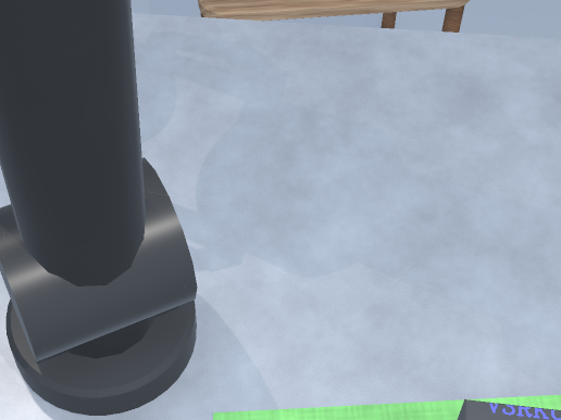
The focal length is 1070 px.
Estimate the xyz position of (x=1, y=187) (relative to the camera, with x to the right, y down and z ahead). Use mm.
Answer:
(-222, -18, 846)

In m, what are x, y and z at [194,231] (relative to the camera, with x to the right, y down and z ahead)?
(-0.067, 0.017, 0.825)

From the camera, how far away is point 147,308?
26.43 inches

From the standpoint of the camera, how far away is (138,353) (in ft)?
2.366

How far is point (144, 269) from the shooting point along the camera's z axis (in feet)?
2.139

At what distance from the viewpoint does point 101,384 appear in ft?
2.317

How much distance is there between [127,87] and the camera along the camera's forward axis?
51.5 centimetres

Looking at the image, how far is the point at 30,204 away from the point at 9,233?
80 millimetres

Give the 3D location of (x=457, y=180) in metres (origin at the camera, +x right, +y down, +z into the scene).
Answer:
(0.141, -0.023, 0.861)

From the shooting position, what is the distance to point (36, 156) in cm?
52.3

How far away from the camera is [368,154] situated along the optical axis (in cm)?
87.5

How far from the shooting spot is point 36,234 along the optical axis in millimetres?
597

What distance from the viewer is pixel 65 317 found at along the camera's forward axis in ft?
2.107
